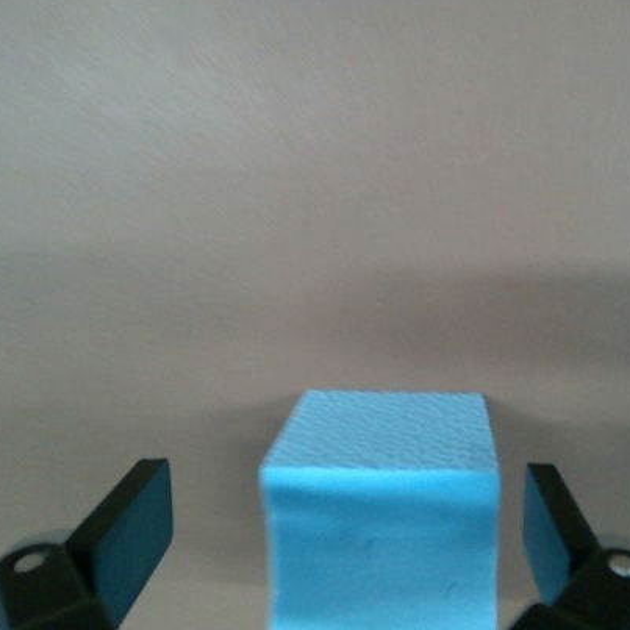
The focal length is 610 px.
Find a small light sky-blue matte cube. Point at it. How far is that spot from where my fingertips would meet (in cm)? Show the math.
Where the fingertips would meet: pixel (353, 477), depth ~ 16.4 cm
Small light sky-blue matte cube: pixel (380, 482), depth ~ 14.7 cm
Ahead = object depth - fingertip depth = 14.7 - 16.4 = -1.7 cm
Right of the fingertips ~ 0.8 cm
Down from the fingertips ~ -0.5 cm
Straight-line distance = sqrt(ahead**2 + right**2 + down**2) = sqrt((-1.7)**2 + 0.8**2 + (-0.5)**2) = 1.9 cm
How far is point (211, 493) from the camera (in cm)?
21.2
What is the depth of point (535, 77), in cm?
19.2
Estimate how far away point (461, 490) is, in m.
0.15
